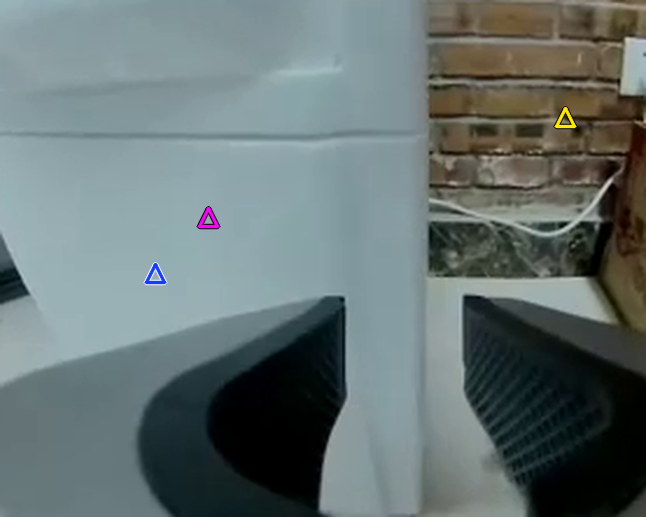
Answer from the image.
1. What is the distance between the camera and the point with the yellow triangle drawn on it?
41.2 cm
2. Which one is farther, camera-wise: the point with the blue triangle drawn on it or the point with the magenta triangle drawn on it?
the point with the blue triangle drawn on it
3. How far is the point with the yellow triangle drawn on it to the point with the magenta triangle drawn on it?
51.4 cm
